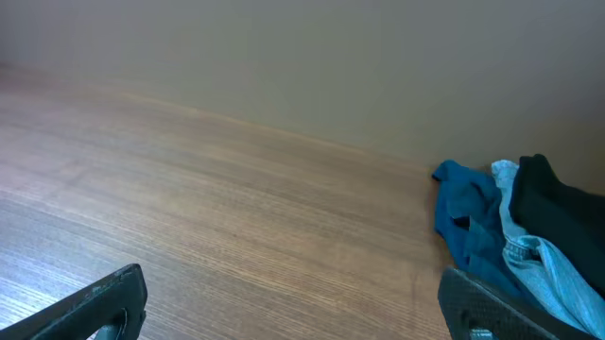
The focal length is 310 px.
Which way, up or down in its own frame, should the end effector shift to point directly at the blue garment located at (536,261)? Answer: down
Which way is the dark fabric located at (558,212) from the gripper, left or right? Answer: right
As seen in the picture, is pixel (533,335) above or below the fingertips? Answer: below
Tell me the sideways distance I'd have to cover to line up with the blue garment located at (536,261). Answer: right by 23.1 centimeters
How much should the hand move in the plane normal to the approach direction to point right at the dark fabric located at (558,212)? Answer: right by 32.0 centimeters; down by 13.5 centimeters
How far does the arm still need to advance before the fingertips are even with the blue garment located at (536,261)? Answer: 16.3 centimeters
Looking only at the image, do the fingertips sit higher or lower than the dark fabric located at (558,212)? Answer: lower
